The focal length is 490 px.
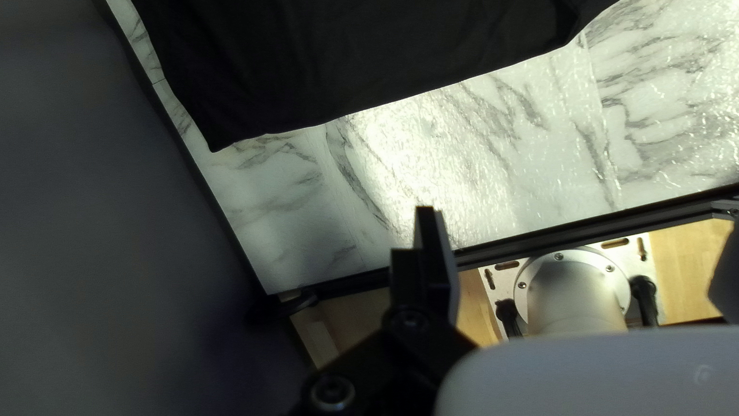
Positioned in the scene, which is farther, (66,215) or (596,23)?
(66,215)

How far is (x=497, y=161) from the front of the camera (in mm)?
532

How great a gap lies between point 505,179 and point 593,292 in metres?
0.148

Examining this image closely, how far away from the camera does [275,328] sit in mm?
720

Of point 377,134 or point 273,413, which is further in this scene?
point 273,413

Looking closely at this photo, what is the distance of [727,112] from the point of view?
45.7cm

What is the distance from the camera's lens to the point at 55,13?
1.766 feet

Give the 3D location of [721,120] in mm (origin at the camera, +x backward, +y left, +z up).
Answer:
(-461, -330, 82)

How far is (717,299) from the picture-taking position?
0.471 feet

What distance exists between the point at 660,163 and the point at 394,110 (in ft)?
0.899

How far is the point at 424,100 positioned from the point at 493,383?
0.477 m

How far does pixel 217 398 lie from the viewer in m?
0.591

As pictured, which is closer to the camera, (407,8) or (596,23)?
(596,23)

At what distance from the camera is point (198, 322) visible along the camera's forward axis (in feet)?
1.963

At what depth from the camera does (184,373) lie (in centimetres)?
55.9

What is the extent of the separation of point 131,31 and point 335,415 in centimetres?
60.4

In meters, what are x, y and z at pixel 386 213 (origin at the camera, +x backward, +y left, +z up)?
(-0.591, -0.021, -0.007)
